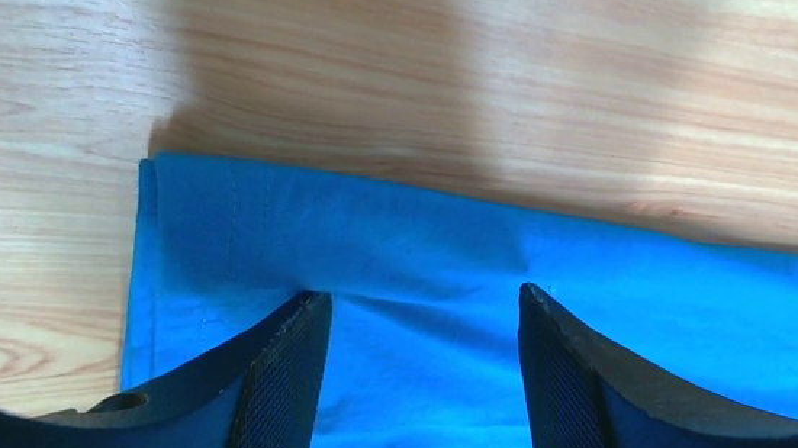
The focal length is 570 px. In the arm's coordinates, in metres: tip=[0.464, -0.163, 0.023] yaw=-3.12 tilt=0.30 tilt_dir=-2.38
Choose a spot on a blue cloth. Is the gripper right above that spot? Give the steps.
Blue cloth: pixel (417, 345)
Spot straight below the gripper: (419, 287)
Error right in the picture ≈ -0.001 m
Error up in the picture ≈ -0.026 m
Picture right, in the arm's axes = (cos(yaw), sin(yaw)) = (cos(-3.12), sin(-3.12)) = (-1.000, -0.022)
Picture up, in the arm's axes = (-sin(yaw), cos(yaw)) = (0.022, -1.000)
Move = error right · picture right + error up · picture up = -0.001 · (-1.000, -0.022) + (-0.026) · (0.022, -1.000) = (0.000, 0.026) m
New position = tip + move = (0.464, -0.163) + (0.000, 0.026) = (0.464, -0.137) m
Length of the move = √(0.000² + 0.026²) = 0.026 m
Lined up (within 0.02 m)? 0.026 ≥ 0.02, so no
